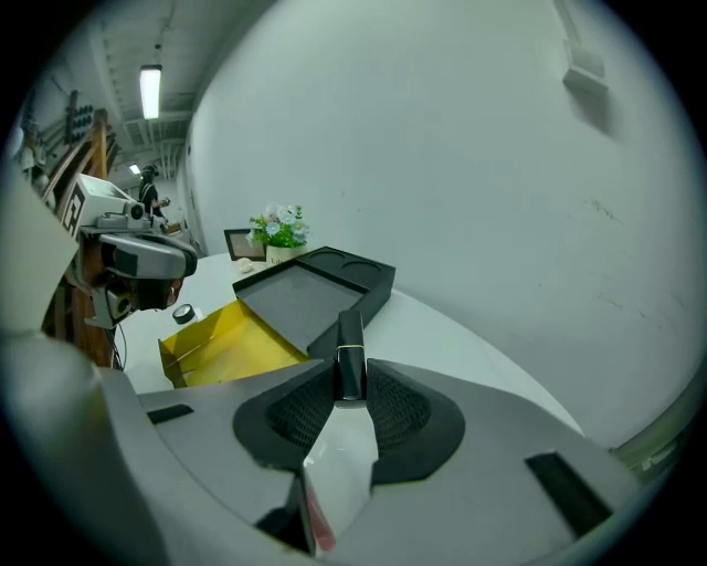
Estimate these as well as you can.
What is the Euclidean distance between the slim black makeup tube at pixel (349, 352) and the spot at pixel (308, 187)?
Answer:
20.8 inches
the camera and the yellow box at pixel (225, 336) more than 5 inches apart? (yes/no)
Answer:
Yes
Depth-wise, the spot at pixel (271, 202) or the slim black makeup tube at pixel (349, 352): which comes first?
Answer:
The slim black makeup tube at pixel (349, 352)
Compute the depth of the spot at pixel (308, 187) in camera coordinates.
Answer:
19.3 inches
